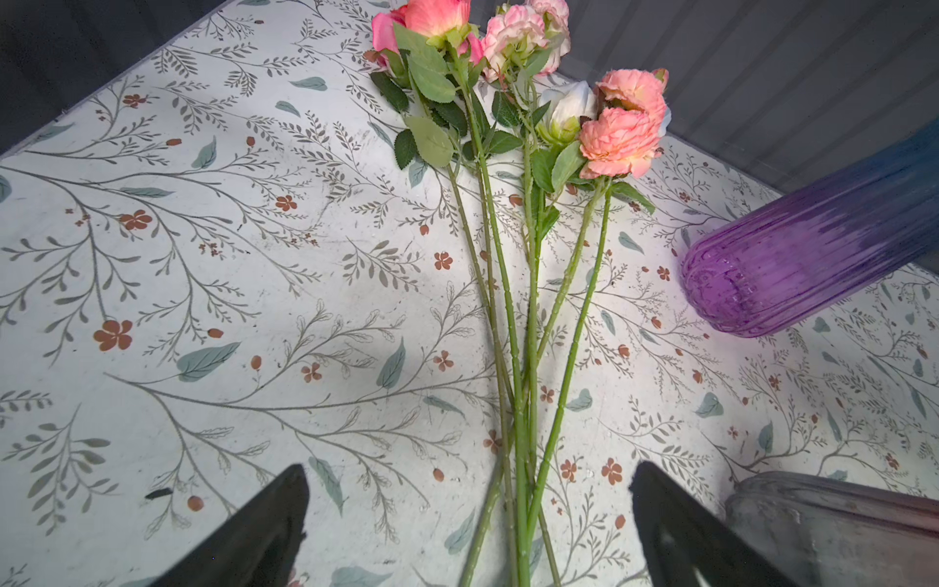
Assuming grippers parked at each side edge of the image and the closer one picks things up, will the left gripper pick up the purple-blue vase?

No.

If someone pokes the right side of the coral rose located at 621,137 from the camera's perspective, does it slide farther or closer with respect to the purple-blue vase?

Farther.

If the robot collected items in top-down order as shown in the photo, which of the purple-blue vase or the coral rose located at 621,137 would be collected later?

The purple-blue vase.

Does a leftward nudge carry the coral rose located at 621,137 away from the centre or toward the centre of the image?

Toward the centre.

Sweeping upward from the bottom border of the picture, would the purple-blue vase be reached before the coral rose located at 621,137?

Yes.

